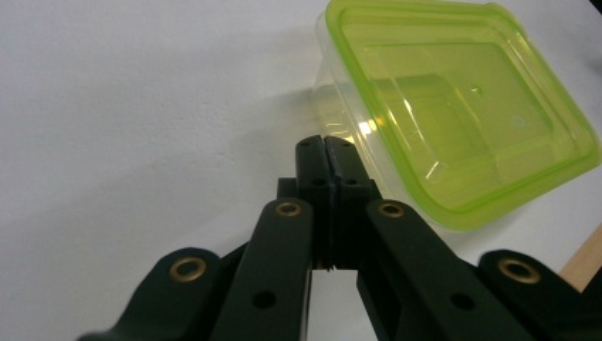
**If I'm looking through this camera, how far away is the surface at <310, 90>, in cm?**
17.4

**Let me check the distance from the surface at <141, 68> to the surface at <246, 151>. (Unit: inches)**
2.4

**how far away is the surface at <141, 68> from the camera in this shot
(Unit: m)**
0.138

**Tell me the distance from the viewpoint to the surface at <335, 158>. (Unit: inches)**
3.8

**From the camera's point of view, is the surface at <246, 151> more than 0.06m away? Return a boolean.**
True

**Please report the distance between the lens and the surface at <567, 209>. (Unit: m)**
0.226

